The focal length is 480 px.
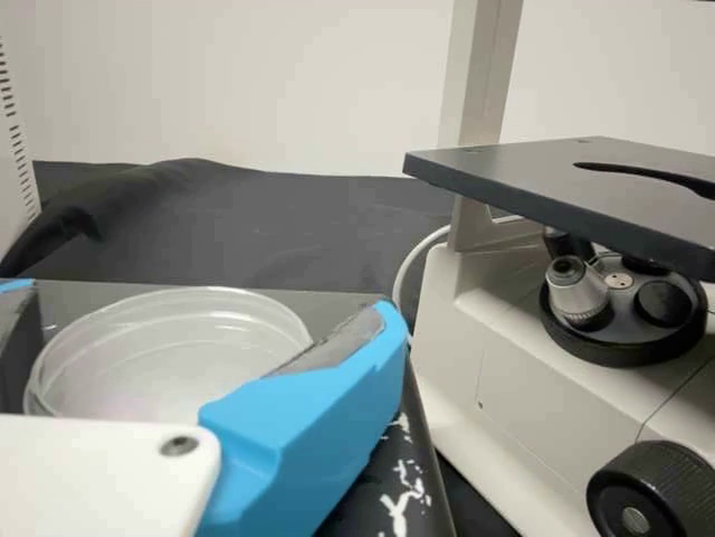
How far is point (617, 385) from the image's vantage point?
0.232 m

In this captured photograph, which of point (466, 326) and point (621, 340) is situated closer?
point (621, 340)

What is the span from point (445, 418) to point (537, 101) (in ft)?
2.336

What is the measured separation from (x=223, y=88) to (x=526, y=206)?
92.0 cm

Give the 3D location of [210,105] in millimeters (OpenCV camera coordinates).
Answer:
(-304, -333, 1009)

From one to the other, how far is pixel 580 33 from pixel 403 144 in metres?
0.360

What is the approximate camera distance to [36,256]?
54.3 centimetres

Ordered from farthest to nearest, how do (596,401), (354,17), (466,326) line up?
(354,17) → (466,326) → (596,401)

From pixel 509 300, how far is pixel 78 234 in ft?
1.747

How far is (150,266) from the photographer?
56.2 centimetres

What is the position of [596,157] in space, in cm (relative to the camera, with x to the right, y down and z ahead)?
(13.9, -6.4, 28.7)

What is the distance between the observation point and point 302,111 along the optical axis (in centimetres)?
99.5

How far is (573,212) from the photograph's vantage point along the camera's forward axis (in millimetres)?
189

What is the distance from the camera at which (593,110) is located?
834 millimetres

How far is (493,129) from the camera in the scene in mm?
338

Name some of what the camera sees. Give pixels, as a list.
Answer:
- petri dish [169, 348]

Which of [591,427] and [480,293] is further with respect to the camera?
[480,293]

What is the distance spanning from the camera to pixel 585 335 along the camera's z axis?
9.60 inches
